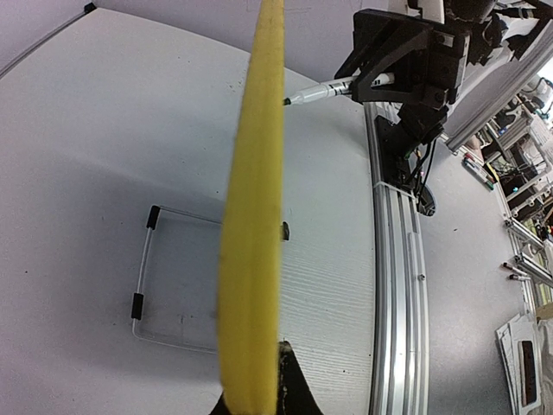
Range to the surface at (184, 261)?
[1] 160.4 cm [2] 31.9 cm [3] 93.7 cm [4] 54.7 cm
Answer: 2
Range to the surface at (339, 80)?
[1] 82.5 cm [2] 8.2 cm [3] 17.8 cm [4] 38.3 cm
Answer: 3
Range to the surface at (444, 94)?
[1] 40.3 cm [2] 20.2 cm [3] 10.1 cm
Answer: 2
